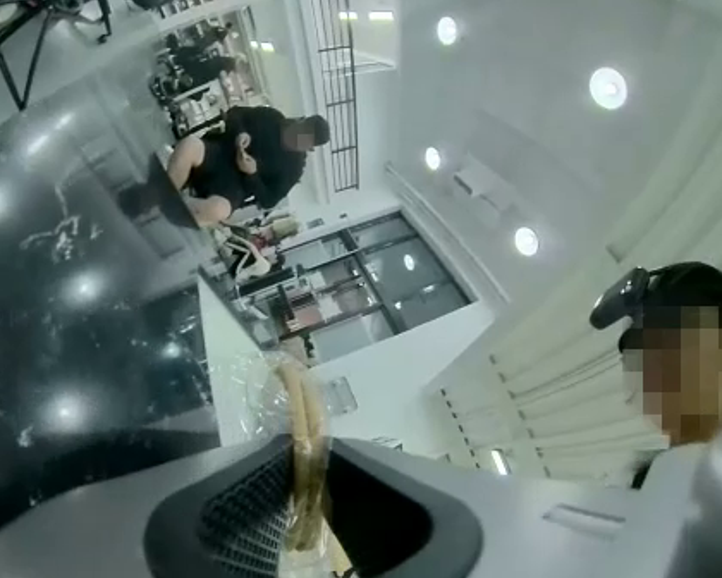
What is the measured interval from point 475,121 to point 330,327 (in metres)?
5.693

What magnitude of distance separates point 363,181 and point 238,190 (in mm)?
7353

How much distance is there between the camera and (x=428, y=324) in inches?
223.98

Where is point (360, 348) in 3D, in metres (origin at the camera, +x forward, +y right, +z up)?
(5.873, 0.003, -1.354)

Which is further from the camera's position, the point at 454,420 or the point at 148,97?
the point at 454,420

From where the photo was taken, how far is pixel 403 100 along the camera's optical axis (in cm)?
652.4

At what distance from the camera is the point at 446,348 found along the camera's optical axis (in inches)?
212.53

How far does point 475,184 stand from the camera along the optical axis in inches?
210.71

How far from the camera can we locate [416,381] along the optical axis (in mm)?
5016

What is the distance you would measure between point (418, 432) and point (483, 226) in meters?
4.757

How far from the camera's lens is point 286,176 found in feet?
4.958

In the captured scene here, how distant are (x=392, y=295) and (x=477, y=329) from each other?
6.978 feet

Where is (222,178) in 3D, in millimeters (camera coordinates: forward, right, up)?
(1231, -727, 627)

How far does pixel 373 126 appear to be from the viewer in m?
6.884

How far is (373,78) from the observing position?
5.888 metres

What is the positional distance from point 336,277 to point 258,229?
2.551 metres

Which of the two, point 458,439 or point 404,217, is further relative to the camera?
point 404,217

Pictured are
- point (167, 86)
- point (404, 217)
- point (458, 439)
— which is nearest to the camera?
point (167, 86)

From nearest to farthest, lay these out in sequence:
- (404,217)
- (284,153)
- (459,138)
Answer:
(284,153)
(459,138)
(404,217)

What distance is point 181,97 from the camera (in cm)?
291.2

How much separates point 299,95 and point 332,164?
7.056ft

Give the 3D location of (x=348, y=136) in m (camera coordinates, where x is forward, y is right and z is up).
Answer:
(6.788, -0.221, 4.247)

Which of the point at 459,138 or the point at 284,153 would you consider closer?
the point at 284,153
